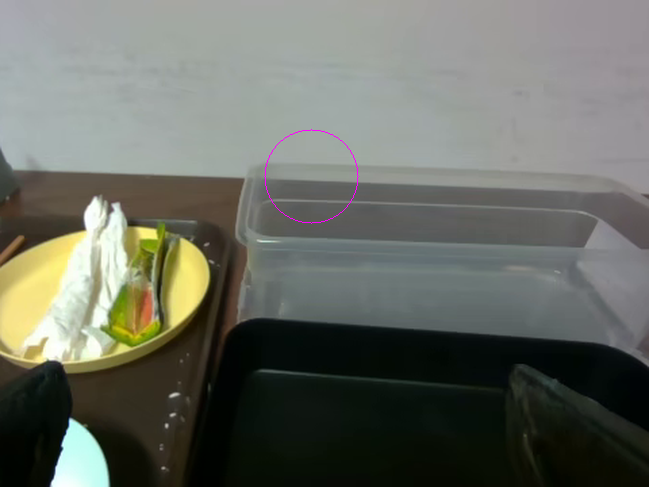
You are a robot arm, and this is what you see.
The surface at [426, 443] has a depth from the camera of 0.274 meters.
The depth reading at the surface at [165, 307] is 0.348 meters.
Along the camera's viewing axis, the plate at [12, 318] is 0.324 meters out.
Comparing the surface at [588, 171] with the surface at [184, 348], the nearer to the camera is the surface at [184, 348].
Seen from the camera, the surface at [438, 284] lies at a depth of 0.304 meters.
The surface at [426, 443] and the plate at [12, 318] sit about 0.319 meters from each other.
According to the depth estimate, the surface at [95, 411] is 0.265 meters from the camera.
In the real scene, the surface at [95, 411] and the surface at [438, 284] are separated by 0.239 meters, point to point.
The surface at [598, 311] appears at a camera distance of 0.341 meters.
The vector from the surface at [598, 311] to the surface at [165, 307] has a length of 0.329 meters.
